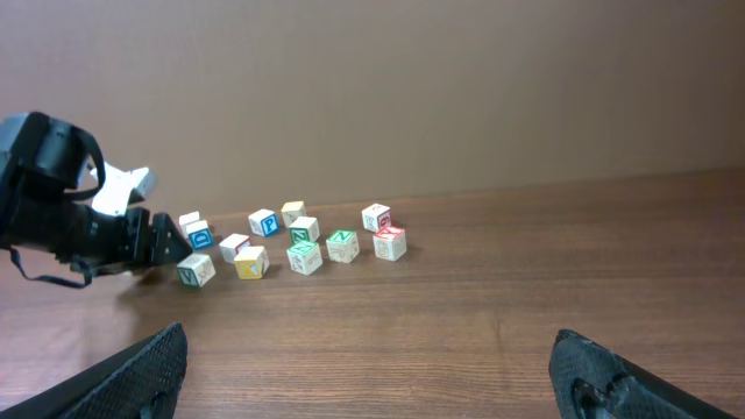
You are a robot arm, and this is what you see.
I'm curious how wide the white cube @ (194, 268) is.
Around 46mm.
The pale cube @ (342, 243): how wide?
Around 40mm.
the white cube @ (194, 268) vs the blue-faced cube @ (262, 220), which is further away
The blue-faced cube.
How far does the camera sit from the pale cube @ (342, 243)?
Around 468mm.
